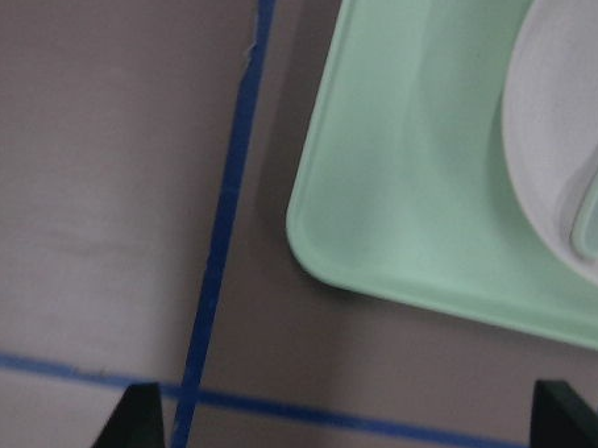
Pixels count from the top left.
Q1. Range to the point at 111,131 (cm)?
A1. Approximately 30.6 cm.

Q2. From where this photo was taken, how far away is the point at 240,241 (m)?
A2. Roughly 0.321 m from the viewpoint.

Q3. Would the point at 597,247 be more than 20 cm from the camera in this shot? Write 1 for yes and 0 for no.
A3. 1

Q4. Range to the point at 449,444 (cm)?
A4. Around 35.3 cm.

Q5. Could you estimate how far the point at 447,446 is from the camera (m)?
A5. It's about 0.353 m away.

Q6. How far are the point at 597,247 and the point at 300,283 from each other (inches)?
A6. Approximately 6.3 in.

